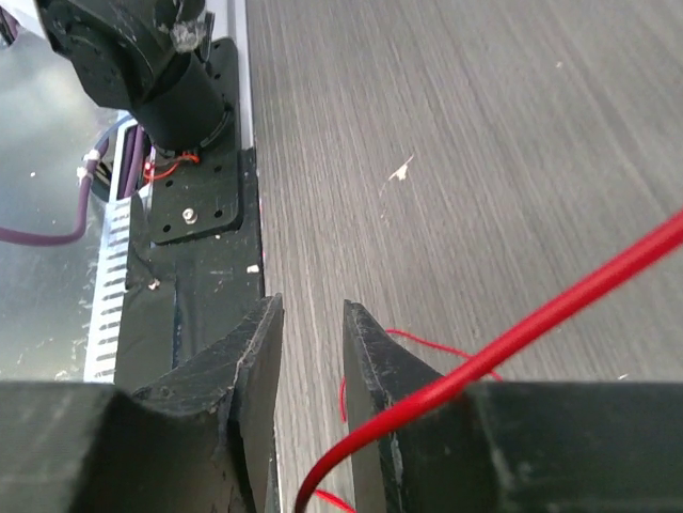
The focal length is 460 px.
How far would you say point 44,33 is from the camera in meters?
0.255

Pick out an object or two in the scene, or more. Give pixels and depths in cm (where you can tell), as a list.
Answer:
- thin red wire (558, 310)
- desk (505, 128): 29.8 cm

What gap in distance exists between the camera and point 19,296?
33.6 cm

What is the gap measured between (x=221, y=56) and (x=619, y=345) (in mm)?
362

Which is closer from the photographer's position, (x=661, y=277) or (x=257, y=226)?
(x=661, y=277)

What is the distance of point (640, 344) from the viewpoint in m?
0.224

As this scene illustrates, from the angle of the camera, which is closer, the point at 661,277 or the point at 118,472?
the point at 118,472

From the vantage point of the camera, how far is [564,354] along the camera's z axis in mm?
230

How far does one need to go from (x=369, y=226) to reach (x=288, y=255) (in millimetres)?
55

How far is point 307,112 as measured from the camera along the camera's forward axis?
1.144 ft

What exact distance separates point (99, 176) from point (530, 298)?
1.111ft

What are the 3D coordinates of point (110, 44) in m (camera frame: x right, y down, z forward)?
(-0.127, -0.116, 0.245)

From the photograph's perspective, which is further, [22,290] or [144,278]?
[22,290]

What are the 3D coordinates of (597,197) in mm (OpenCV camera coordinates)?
(142, -33, 262)

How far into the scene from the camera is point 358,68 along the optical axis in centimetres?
35.6

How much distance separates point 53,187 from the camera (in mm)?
383

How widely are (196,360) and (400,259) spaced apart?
0.637ft

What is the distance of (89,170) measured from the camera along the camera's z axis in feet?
1.227
